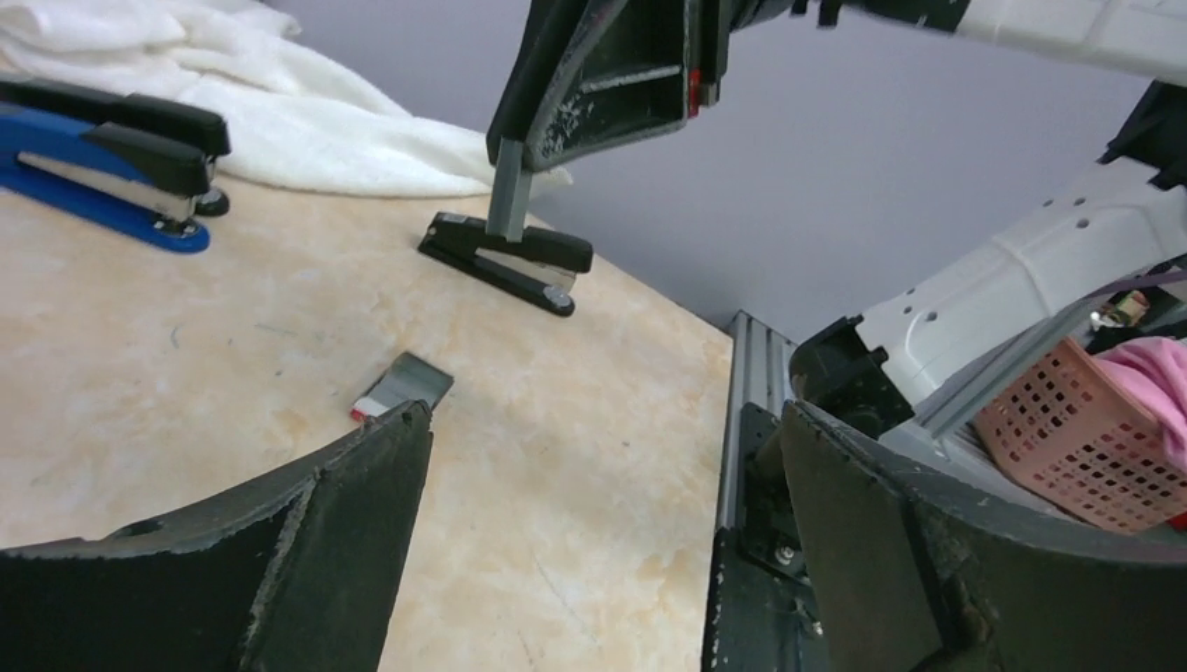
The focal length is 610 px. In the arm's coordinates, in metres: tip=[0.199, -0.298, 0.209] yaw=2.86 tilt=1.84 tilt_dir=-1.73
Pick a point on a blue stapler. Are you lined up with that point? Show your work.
Blue stapler: at (109, 154)
Where the gripper would land if lowered straight down: below the image
Gap right in the image ≈ -0.267 m
Gap up in the image ≈ 0.251 m
Image right, in the arm's axes = (cos(yaw), sin(yaw)) = (cos(2.86), sin(2.86)) = (-0.961, 0.278)
Image up, in the arm's axes = (-sin(yaw), cos(yaw)) = (-0.278, -0.961)
Move = gap right · image right + gap up · image up = -0.267 · (-0.961, 0.278) + 0.251 · (-0.278, -0.961) = (0.187, -0.315) m
Goal = tip + move = (0.199, -0.298) + (0.187, -0.315) = (0.386, -0.613) m
Distance to move = √(0.187² + (-0.315)²) = 0.366 m
Lined up (within 0.02 m)? 0.366 ≥ 0.02, so no
